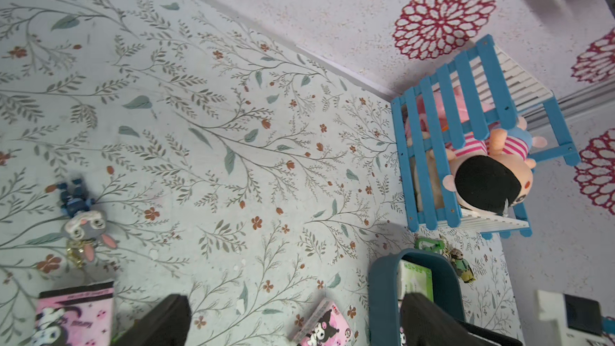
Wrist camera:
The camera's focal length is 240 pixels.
(1) quick check: the pink pack at (74, 311) left or right of the tool tip
[A] right [B] left
Solution: [B]
(2) how far till the fingertips are even with the pink pack at (74, 311)
[A] 0.03 meters [B] 0.05 meters [C] 0.07 meters
Solution: [C]
(3) Given the wrist camera frame, should the end effector be moved up or down to point directly at the pink pack at (74, 311)?
[A] down [B] up
Solution: [A]
